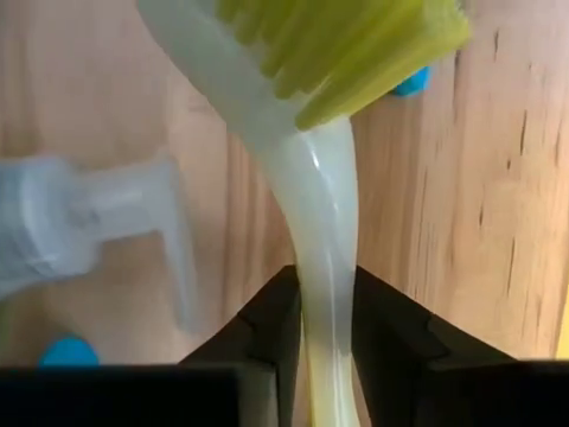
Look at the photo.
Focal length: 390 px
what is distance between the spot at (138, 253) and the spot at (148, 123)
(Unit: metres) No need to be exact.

0.04 metres.

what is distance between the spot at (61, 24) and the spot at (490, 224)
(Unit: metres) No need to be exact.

0.14 metres.

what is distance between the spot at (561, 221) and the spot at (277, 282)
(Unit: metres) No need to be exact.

0.11 metres.

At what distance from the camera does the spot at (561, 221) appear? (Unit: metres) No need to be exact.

0.13 metres.

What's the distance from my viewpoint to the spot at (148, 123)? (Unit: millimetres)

110 millimetres.

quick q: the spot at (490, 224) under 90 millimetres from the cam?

No.

